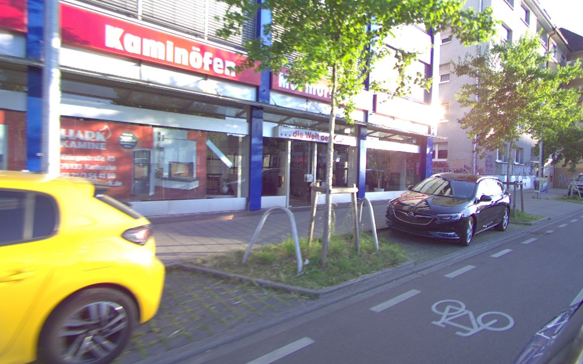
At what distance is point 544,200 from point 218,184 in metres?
17.4

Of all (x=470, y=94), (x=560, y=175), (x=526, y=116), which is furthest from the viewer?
(x=560, y=175)

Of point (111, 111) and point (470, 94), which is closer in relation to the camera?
point (111, 111)

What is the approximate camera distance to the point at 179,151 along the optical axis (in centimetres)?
826

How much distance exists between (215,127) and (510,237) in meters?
8.03

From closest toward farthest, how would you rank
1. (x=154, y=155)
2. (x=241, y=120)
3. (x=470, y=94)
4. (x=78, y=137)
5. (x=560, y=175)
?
(x=78, y=137), (x=154, y=155), (x=241, y=120), (x=470, y=94), (x=560, y=175)

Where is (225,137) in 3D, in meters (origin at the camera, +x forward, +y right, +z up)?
(11.23, -2.33, 1.52)

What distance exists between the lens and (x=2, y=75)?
6.70 meters

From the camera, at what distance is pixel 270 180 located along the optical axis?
18272 millimetres

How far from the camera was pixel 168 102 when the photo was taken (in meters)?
9.30

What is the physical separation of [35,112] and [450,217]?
8.57m

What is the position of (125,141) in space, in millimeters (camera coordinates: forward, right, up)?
(7408, -3879, 909)

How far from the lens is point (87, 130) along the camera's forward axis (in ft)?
22.7

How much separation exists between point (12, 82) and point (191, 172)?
4.41 m

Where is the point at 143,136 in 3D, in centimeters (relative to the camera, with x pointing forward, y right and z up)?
(768, -358, 107)

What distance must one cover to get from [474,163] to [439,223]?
58.0ft

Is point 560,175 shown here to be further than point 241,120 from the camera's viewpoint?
Yes

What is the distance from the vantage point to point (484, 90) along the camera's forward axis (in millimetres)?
10721

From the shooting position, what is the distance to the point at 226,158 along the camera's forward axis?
359 inches

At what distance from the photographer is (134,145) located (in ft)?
24.7

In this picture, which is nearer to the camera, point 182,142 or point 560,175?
point 182,142

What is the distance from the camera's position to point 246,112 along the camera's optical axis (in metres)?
9.71

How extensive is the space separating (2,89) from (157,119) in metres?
4.11
